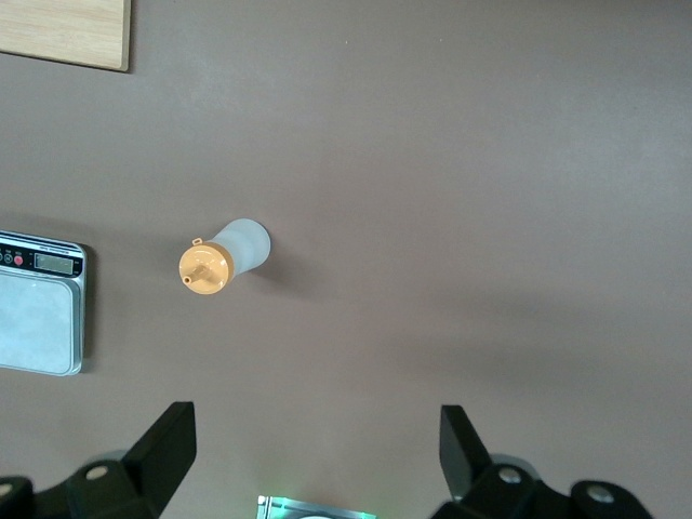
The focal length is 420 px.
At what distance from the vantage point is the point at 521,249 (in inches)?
22.60

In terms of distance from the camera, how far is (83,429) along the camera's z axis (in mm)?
665

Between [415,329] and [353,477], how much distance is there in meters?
0.269

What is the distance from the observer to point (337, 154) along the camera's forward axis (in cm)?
55.7

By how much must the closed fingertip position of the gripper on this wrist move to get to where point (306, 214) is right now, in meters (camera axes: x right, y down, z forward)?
(-0.047, -0.124, 0.412)

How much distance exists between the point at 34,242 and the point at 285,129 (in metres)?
0.388

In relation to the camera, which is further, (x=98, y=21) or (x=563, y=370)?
(x=563, y=370)

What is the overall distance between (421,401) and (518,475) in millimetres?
555

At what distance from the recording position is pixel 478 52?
52.3 cm

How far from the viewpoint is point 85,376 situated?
25.35 inches

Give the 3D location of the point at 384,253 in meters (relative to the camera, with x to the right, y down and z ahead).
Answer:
(0.050, -0.011, 0.583)

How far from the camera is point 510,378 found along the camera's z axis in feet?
2.021

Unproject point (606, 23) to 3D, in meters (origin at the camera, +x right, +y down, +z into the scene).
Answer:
(0.316, -0.293, 0.510)

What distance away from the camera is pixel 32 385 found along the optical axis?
25.63 inches

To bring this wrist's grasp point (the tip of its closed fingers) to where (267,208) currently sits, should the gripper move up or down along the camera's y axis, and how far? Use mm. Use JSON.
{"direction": "up", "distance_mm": 133}

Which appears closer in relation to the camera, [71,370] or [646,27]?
[646,27]

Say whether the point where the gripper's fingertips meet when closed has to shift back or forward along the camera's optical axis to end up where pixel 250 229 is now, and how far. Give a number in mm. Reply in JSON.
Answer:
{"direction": "forward", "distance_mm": 390}

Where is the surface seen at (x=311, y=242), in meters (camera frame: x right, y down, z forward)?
(-0.051, -0.026, 0.585)

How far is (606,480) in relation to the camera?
646 mm

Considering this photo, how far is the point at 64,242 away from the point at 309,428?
1.466 feet

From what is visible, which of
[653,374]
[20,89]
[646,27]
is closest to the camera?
[646,27]

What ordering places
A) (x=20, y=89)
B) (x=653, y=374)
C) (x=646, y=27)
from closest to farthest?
(x=646, y=27)
(x=20, y=89)
(x=653, y=374)

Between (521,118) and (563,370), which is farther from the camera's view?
(563,370)

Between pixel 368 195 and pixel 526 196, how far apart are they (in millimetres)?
211

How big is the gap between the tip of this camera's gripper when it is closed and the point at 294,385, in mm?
492

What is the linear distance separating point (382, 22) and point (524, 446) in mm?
638

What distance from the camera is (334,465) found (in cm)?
66.1
